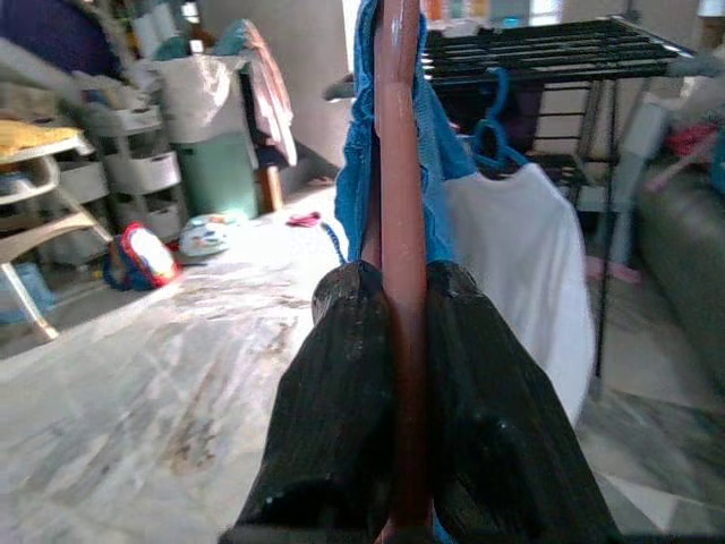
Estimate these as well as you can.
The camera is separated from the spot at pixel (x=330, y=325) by 71 mm.
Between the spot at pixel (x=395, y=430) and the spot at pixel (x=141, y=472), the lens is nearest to the spot at pixel (x=395, y=430).
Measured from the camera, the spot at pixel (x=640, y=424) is 1044 mm away.
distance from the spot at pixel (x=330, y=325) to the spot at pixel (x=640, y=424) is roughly 1217 mm
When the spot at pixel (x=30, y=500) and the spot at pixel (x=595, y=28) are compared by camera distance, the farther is the spot at pixel (x=30, y=500).
